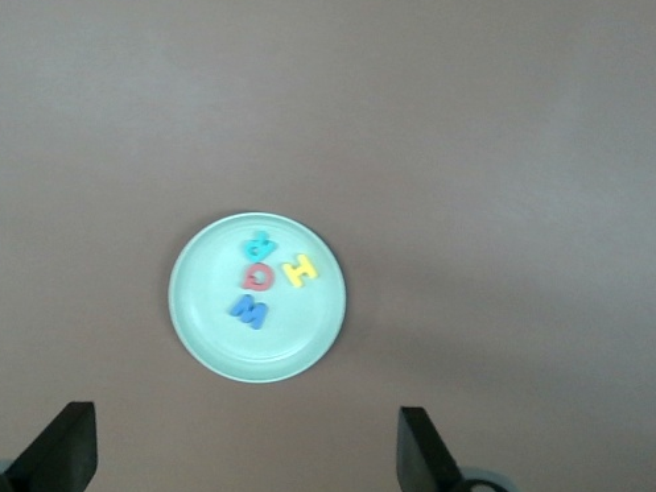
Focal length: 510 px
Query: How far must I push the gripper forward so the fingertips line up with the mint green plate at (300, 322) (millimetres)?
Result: 438
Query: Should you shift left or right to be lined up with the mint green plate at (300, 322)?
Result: right
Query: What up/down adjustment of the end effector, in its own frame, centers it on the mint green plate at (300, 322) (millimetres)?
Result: down: 75
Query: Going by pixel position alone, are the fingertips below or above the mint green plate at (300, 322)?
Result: below
